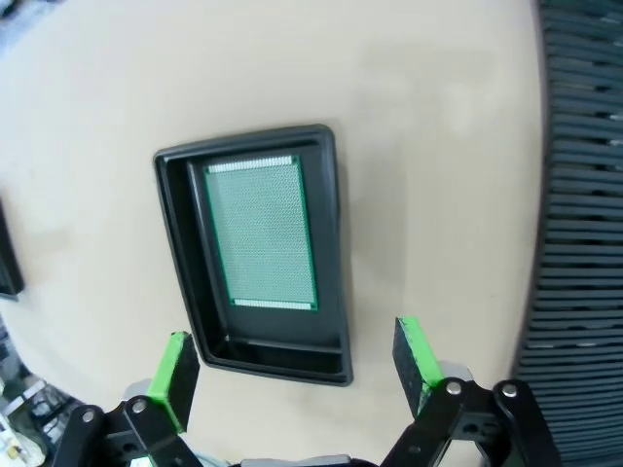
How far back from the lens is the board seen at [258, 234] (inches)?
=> From where the picture was taken, the board seen at [258, 234] is about 10.5 inches away.
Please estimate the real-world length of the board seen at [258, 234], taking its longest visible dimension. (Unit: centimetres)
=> The span of the board seen at [258, 234] along its longest direction is 12.0 centimetres.
